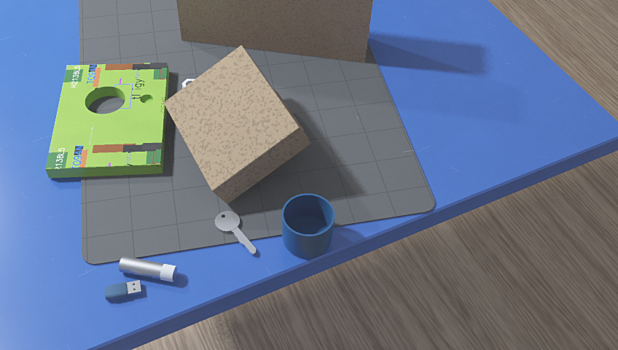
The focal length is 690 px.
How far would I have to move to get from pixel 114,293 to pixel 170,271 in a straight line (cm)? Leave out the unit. 5.1
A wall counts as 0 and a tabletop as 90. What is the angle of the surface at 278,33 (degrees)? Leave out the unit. 0
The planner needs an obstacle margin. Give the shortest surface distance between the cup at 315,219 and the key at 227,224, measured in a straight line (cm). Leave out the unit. 2.6
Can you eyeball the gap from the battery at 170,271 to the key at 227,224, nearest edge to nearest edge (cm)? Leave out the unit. 5.6
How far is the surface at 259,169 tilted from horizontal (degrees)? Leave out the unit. 90
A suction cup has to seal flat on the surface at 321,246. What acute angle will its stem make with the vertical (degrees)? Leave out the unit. 89
